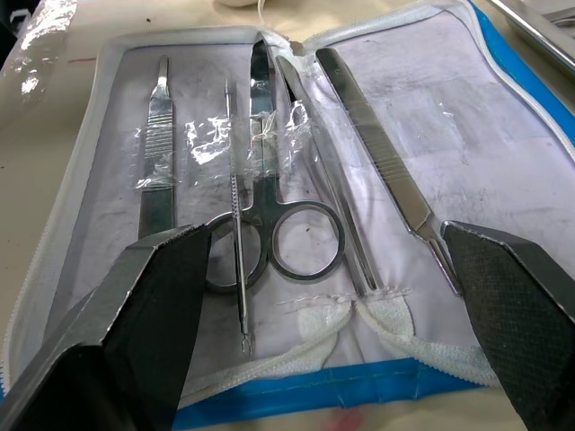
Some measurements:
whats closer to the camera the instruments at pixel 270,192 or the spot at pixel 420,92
the instruments at pixel 270,192
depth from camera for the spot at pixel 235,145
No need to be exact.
around 127 mm
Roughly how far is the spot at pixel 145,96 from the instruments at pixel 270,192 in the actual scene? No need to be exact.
around 80 mm
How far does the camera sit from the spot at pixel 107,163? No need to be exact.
around 127 mm
